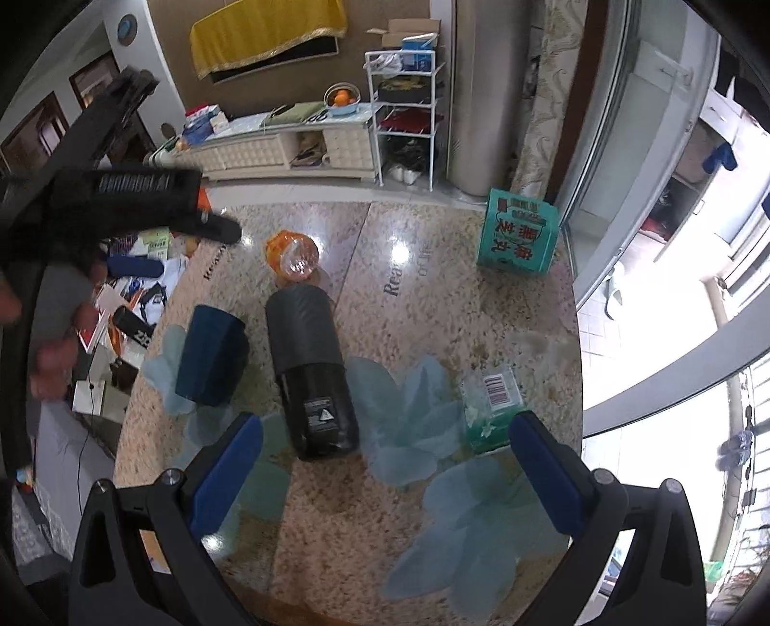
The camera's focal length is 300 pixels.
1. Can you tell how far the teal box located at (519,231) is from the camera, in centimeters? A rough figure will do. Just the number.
31
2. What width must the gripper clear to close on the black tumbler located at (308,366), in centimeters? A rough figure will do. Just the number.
7
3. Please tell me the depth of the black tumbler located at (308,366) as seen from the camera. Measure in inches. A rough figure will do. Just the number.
11
